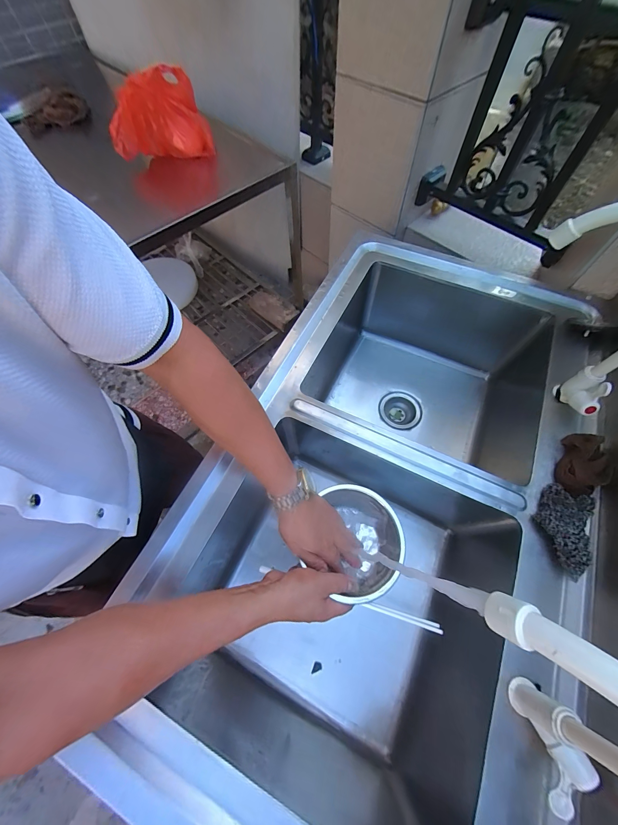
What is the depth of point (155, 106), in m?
0.728
